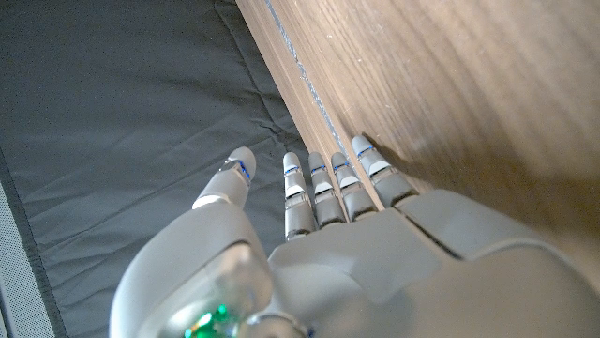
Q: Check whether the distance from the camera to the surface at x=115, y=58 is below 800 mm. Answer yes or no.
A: yes
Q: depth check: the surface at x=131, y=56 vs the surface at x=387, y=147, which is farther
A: the surface at x=131, y=56
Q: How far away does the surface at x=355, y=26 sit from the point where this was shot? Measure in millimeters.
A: 123 mm
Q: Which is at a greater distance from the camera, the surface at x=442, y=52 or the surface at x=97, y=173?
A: the surface at x=97, y=173
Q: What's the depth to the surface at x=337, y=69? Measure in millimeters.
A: 169 mm
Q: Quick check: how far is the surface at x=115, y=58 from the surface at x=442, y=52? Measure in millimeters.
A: 692 mm
